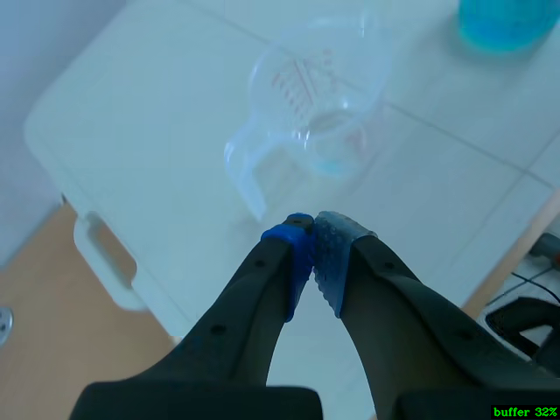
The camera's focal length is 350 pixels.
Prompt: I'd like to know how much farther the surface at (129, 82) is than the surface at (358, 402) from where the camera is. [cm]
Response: 19.2 centimetres

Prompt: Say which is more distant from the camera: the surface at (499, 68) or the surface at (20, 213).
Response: the surface at (20, 213)

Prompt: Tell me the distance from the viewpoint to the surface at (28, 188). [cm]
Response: 65.5 centimetres

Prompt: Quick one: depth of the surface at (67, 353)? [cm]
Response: 58.5 centimetres

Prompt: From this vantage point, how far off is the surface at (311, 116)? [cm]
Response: 31.2 centimetres

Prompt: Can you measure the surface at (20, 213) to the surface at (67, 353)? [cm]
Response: 29.6 centimetres

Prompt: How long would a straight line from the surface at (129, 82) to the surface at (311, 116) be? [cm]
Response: 25.4 centimetres

